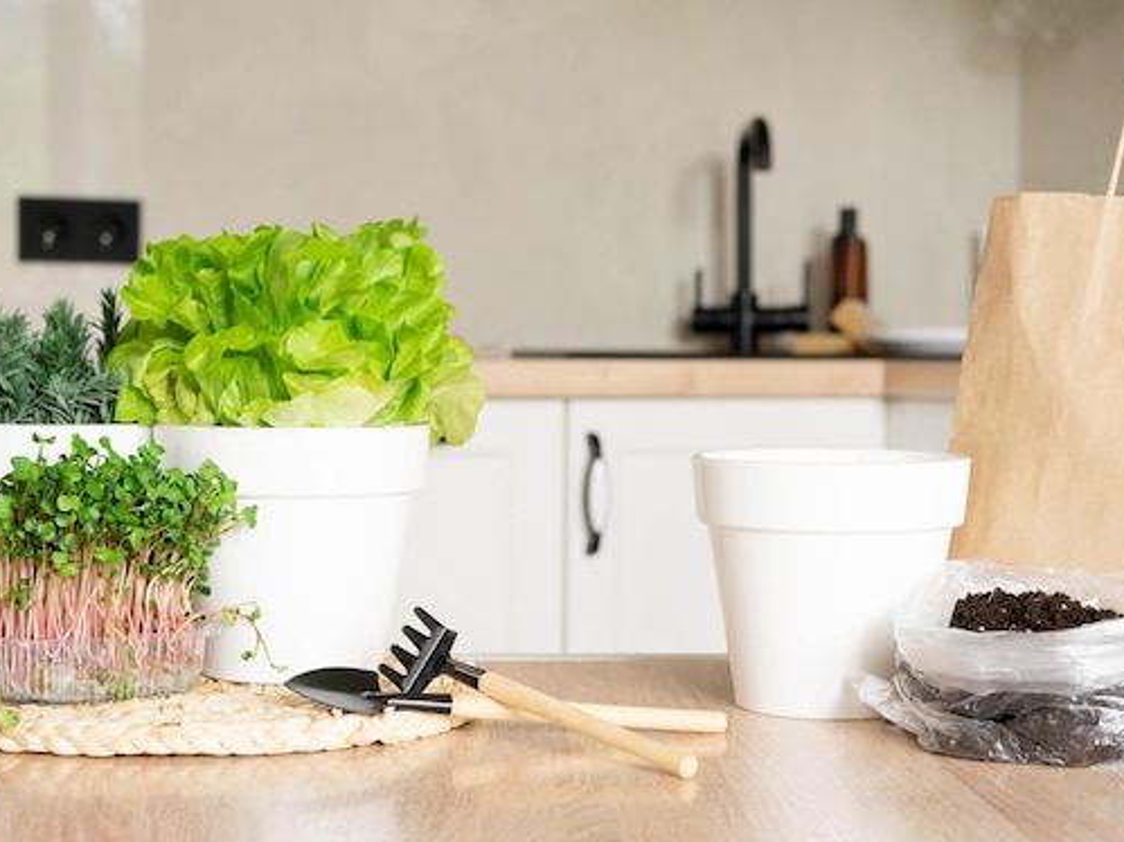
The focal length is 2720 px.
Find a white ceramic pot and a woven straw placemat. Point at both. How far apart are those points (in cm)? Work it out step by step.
White ceramic pot: at (821, 563), depth ≈ 164.3 cm
Woven straw placemat: at (158, 723), depth ≈ 156.0 cm
Difference across the image ≈ 39.9 cm
Depth difference = 164.3 - 156.0 = 8.3 cm
Total distance = sqrt(difference across the image^2 + depth difference^2) = sqrt(39.9^2 + 8.3^2) = 40.8 cm
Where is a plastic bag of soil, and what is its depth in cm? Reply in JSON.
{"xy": [1046, 669], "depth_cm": 154.5}
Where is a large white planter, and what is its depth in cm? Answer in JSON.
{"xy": [307, 541], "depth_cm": 168.3}
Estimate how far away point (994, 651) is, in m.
1.551
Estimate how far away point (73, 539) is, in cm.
155.5
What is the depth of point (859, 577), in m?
1.645
